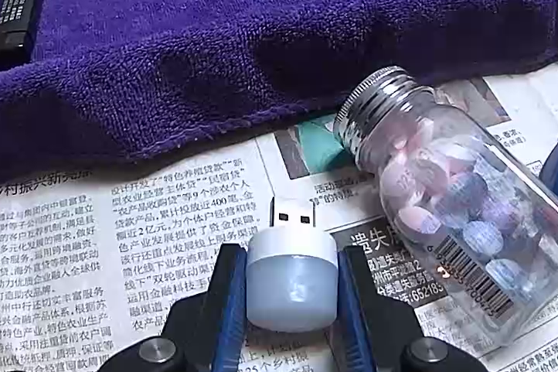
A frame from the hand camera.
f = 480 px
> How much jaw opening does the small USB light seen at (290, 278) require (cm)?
2.1 centimeters
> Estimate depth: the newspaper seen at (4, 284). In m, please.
0.119 meters
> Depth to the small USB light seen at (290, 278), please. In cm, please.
10.5 centimeters
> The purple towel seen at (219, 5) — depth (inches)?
7.5 inches
